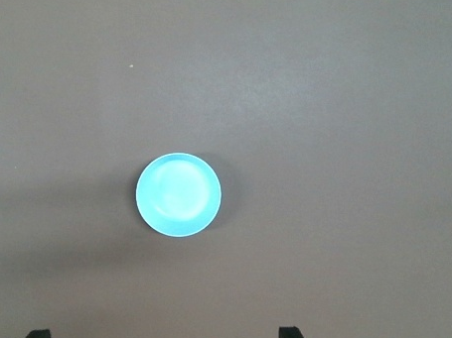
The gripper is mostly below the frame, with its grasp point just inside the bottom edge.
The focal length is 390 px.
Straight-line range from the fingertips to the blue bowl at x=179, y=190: 42.6 cm.
